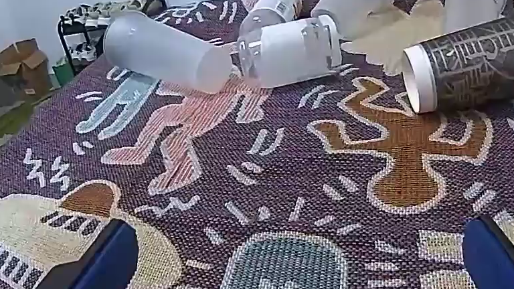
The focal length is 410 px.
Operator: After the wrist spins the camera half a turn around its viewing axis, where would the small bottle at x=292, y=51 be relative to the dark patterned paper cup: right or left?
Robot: right
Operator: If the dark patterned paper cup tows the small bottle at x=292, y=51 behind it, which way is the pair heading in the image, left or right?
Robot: right
